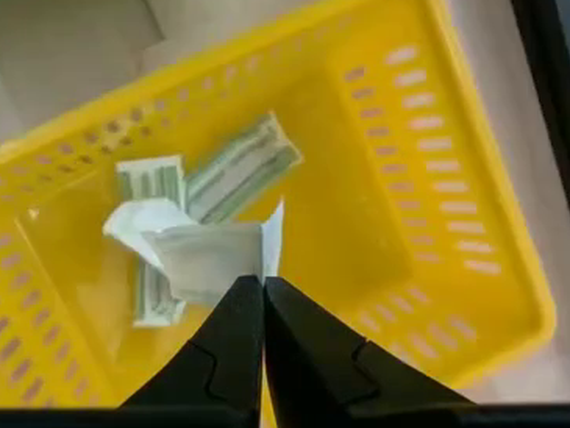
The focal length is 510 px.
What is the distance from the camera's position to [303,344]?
0.246 feet

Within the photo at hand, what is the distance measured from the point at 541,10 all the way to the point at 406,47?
77 millimetres

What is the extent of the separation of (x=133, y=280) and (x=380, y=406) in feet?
0.445

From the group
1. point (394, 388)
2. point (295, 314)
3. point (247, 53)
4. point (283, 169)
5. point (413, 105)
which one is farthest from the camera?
point (283, 169)

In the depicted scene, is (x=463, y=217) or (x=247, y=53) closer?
(x=247, y=53)

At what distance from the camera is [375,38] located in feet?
0.510

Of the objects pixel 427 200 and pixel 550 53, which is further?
pixel 550 53

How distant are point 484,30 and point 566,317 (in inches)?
4.87

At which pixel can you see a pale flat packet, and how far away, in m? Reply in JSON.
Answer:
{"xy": [202, 256], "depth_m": 0.136}

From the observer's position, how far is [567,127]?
0.204 meters

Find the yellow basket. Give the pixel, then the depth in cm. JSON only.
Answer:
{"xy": [413, 142], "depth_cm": 16.7}

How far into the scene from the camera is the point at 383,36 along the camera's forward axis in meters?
0.152

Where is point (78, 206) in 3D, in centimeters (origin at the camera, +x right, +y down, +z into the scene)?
(-7.2, -0.2, 17.0)

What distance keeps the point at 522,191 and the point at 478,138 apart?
0.085 m

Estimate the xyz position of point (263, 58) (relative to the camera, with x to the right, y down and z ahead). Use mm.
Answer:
(-6, -42, 137)

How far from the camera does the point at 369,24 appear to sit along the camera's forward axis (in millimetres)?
150

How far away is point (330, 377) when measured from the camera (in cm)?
6.6

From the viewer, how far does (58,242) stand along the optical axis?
0.555ft

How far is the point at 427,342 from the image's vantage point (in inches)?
6.57
